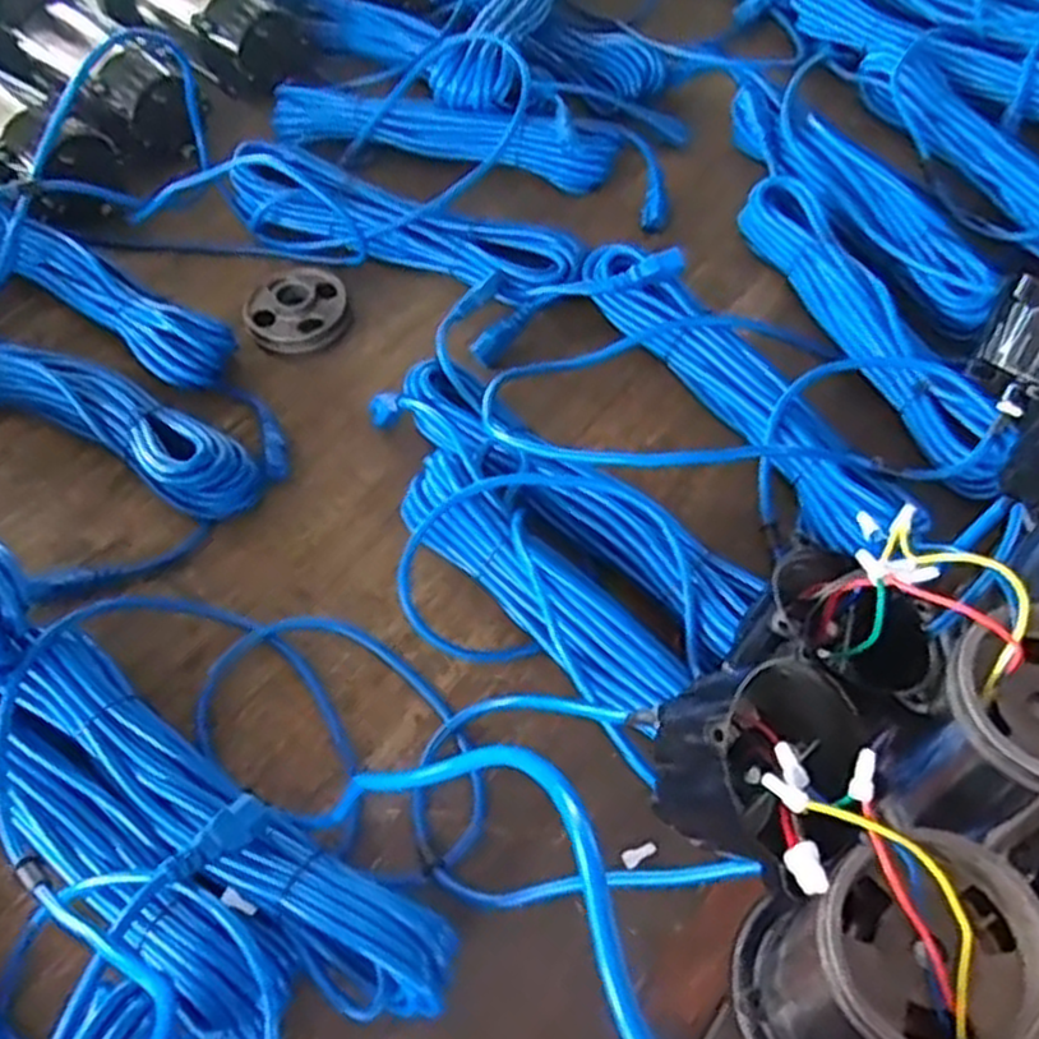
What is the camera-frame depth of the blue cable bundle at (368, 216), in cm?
84.1
